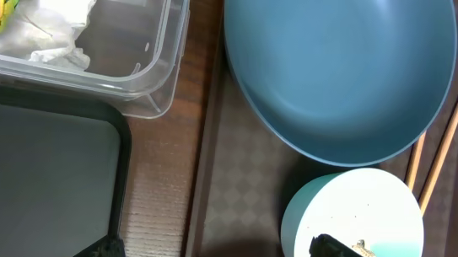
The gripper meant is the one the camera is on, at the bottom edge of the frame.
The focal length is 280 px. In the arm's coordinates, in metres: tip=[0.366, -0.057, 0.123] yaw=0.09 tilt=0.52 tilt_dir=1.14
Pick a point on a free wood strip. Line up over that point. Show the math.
Free wood strip: pixel (448, 143)
Where the gripper would land: (171, 193)
Gap right in the image ≈ 0.286 m
Gap up in the image ≈ 0.043 m
Image right, in the arm's axes = (cos(yaw), sin(yaw)) = (cos(0.09), sin(0.09)) = (0.996, 0.090)
Image up, in the arm's axes = (-sin(yaw), cos(yaw)) = (-0.090, 0.996)
Move = gap right × image right + gap up × image up = 0.286 × (0.996, 0.090) + 0.043 × (-0.090, 0.996) = (0.281, 0.069) m
Goal = tip + move = (0.366, -0.057) + (0.281, 0.069) = (0.647, 0.012) m
Distance to move = √(0.281² + 0.069²) = 0.289 m
Already lined up (within 0.02 m)? 0.289 ≥ 0.02, so no
